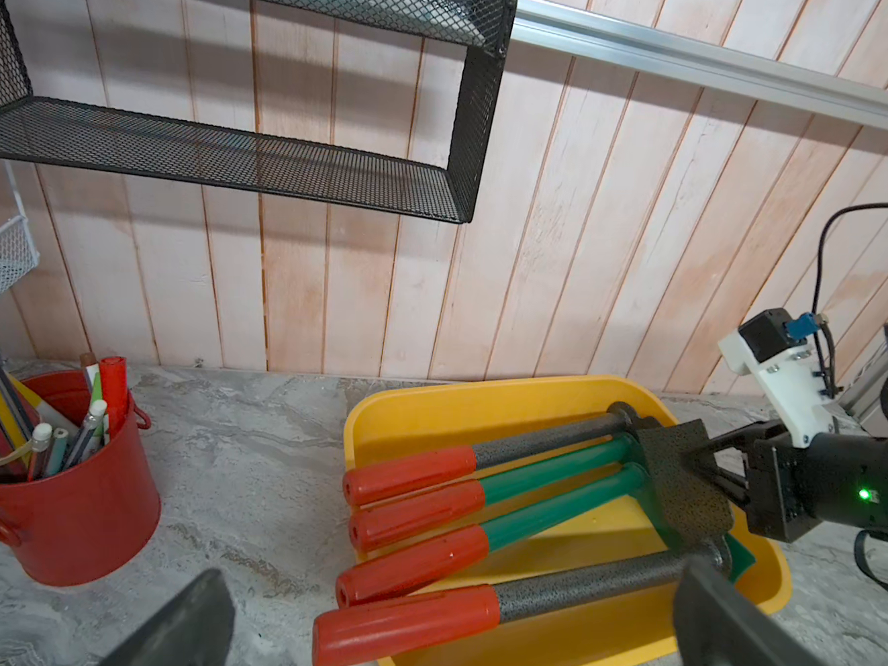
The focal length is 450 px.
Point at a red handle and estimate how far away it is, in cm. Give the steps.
Pixel: (363, 633)
Opposite edges: (312, 644), (498, 604)
Span in the image = sqrt((498 - 312)^2 + (644 - 604)^2) = 190 px
True span ≈ 11.1 cm
Distance from the camera = focal length * true span / span in the image = 450 * 11.1 / 190 = 26.3 cm
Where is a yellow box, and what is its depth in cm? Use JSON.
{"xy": [537, 656], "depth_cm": 34.2}
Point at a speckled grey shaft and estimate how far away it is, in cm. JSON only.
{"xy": [511, 448], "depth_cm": 40.4}
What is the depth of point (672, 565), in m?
0.34
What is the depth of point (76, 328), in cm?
48.5
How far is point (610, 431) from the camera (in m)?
0.48
